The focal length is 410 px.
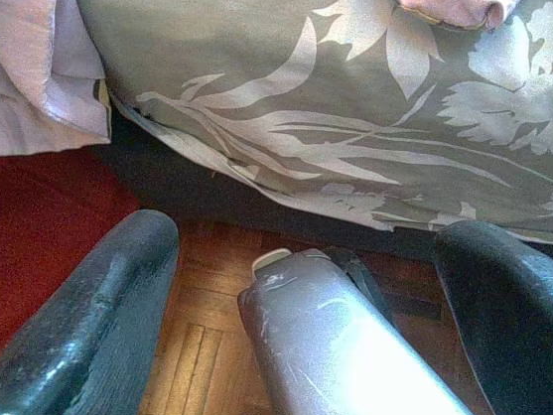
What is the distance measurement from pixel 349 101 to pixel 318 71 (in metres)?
0.029

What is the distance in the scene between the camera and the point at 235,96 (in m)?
0.261

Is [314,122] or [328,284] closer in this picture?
[328,284]

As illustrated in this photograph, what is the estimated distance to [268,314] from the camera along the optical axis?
18.8 cm

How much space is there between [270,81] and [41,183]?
0.969ft

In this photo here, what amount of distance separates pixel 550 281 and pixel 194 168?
13.84 inches

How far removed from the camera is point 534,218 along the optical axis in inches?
12.71

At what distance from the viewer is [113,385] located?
63 mm

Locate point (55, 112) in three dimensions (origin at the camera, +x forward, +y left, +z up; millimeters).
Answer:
(250, 140, 60)

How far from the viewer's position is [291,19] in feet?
0.712

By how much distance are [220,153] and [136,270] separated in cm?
28.5

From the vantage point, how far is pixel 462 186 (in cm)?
30.4

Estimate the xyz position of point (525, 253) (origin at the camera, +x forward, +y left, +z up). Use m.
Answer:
(0.075, -0.047, -0.009)

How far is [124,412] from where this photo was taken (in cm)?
6.7

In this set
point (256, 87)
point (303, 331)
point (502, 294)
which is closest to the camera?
point (502, 294)

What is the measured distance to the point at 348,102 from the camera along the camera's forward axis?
0.247m

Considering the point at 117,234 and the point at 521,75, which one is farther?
the point at 521,75

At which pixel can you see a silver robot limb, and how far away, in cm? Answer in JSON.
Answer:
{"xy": [346, 362], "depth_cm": 15.2}
